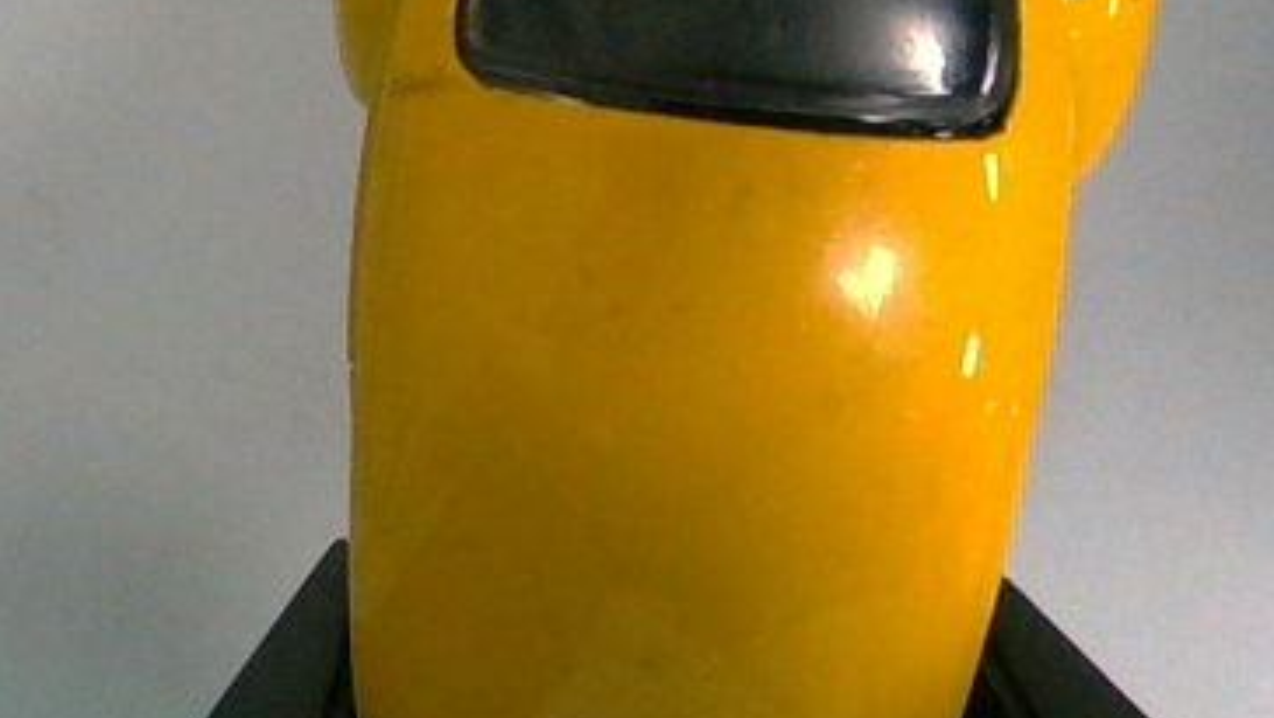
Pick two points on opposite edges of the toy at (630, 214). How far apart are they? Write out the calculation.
Actual span ≈ 3.7 cm
Edges: (361, 169), (1058, 286)
Span in the image = sqrt((1058 - 361)^2 + (286 - 169)^2) = 707 px
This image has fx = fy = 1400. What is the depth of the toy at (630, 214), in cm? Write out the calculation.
Depth = focal length * actual span / span in the image = 1400 * 3.7 / 707 = 7.3 cm
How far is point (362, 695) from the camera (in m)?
0.08
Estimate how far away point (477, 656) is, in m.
0.08
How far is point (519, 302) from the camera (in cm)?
7.2
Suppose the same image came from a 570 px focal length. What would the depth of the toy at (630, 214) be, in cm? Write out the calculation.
Depth = focal length * actual span / span in the image = 570 * 3.7 / 707 = 3.0 cm
